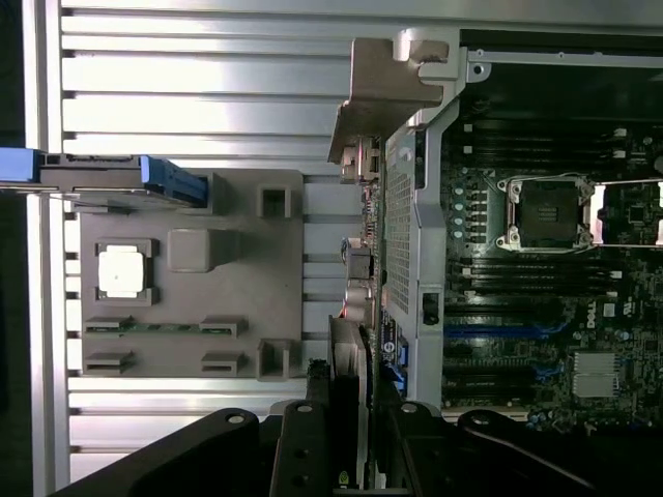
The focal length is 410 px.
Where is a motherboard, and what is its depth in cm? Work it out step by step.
Pixel: (553, 202)
Edges: (552, 120), (552, 429)
Size in the image = 429 − 120 = 309 px
Real size ≈ 30.6 cm
Distance = focal length × real size ÷ size in the image = 410 × 30.6 ÷ 309 = 40.6 cm
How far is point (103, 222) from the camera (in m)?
0.40
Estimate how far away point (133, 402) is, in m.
0.41
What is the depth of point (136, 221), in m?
0.40
